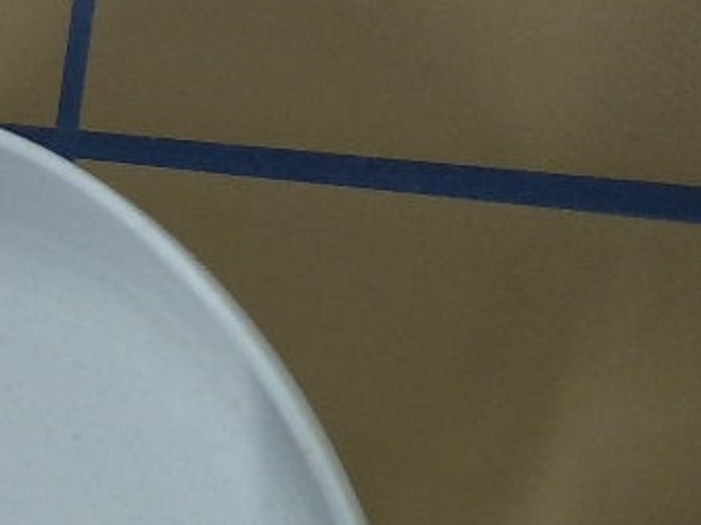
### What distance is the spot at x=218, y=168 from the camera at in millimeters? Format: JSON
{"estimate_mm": 322}

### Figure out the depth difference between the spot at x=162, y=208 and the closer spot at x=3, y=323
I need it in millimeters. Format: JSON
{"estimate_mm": 143}

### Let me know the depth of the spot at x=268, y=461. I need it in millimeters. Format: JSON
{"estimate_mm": 169}

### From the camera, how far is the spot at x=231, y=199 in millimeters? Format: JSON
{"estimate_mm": 319}

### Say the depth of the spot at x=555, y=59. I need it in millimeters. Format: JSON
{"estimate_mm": 281}

